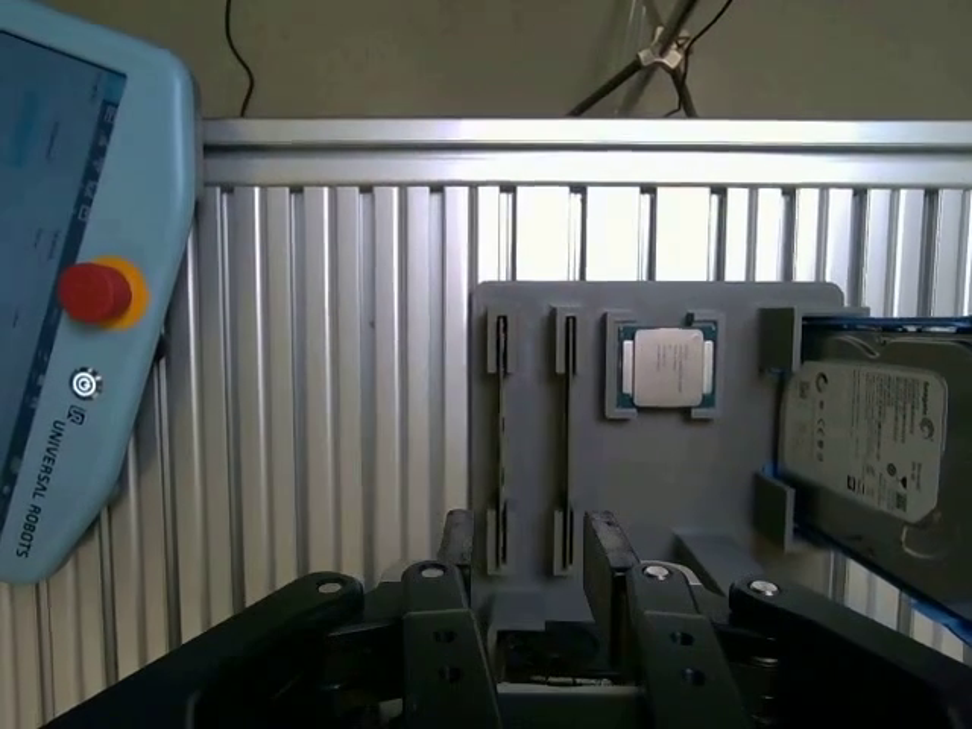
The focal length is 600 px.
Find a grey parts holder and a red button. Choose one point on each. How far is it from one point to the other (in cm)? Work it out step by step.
Grey parts holder: at (552, 459), depth ≈ 34.1 cm
Red button: at (93, 289), depth ≈ 28.4 cm
Offset across the image ≈ 24.3 cm
Depth offset = 34.1 - 28.4 = 5.7 cm
Straight-line distance = √(offset across the image² + depth offset²) = √(24.3² + 5.7²) = 25.0 cm
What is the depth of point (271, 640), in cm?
8.7
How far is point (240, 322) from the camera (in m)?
0.346
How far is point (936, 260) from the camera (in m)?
0.340
